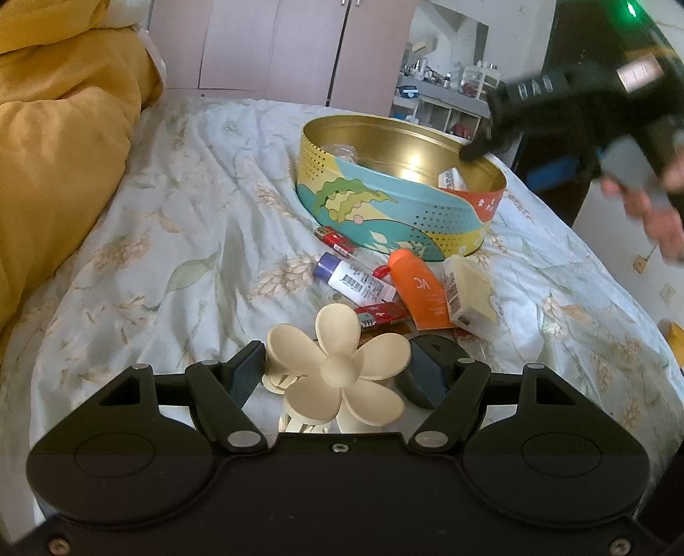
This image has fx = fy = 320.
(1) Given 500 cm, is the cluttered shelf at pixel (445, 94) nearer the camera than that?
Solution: Yes.
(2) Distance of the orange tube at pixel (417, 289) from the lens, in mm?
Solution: Approx. 261 mm.
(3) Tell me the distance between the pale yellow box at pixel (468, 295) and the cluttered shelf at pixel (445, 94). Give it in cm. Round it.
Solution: Approx. 228 cm.
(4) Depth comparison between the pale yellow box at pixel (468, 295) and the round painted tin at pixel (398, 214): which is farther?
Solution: The round painted tin.
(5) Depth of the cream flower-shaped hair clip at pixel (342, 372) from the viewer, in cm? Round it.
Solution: Approx. 13 cm.
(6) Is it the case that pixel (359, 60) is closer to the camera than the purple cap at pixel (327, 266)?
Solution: No.
